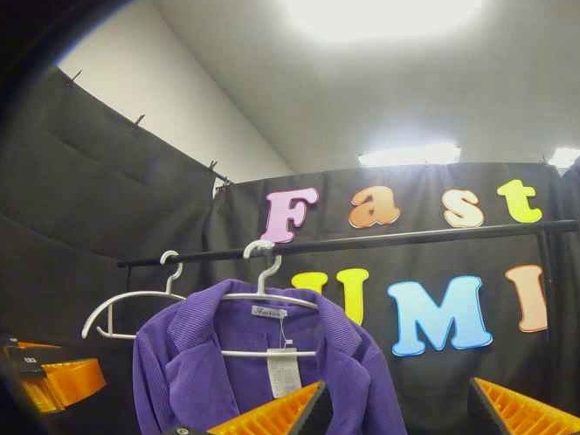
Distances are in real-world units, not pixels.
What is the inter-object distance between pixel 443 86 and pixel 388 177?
1619 mm

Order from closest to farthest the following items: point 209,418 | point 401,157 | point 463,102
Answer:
point 209,418
point 463,102
point 401,157

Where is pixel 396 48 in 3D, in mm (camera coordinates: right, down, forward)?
(661, -1614, 1814)

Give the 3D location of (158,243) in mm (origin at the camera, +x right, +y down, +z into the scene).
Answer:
(-621, 101, 1189)

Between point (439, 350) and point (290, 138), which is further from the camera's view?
point (290, 138)

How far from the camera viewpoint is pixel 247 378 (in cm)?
35.6

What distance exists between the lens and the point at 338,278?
3.504ft

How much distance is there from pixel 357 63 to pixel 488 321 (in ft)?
7.826

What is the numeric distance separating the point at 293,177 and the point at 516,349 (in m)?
1.359

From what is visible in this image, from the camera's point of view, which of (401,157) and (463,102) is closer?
(463,102)

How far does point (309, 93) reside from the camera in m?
2.552

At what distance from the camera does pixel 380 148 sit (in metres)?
3.142

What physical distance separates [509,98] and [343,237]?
7.719 feet

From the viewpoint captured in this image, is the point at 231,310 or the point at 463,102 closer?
the point at 231,310

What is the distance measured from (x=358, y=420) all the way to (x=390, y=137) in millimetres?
3128

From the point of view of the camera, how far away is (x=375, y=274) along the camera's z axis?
1.012m

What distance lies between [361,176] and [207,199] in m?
0.855

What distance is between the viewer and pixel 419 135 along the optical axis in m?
2.775

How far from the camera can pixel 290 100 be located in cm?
266.3

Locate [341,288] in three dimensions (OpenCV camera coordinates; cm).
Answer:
(19.3, 31.0, 103.6)

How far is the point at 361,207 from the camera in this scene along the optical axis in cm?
124.5

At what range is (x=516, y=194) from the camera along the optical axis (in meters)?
0.969

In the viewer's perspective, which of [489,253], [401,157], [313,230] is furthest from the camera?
[401,157]
